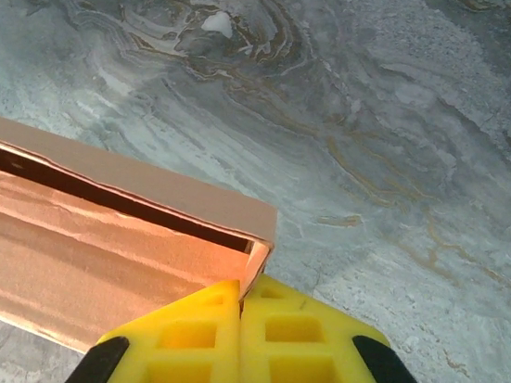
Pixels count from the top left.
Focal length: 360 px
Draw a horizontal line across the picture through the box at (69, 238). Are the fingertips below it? yes
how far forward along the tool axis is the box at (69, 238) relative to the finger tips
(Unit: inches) 0.5in
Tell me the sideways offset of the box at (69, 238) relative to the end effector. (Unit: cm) 4.7cm left
